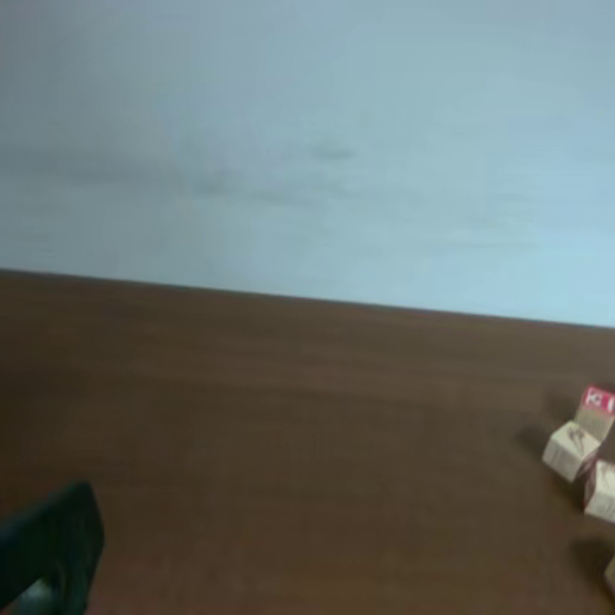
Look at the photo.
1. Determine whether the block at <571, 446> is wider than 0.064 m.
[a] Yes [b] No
b
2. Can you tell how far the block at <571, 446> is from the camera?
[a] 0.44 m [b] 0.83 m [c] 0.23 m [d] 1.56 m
a
